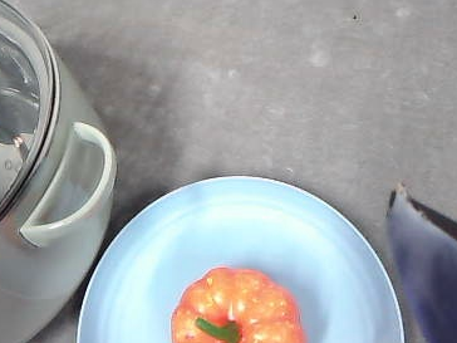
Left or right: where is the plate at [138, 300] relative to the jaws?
left
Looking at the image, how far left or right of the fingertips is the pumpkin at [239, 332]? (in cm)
right 2.7 cm
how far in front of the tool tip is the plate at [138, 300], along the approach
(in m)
0.198 m
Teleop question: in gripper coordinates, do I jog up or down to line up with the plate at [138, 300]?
down
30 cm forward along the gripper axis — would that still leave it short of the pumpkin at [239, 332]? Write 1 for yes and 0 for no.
0
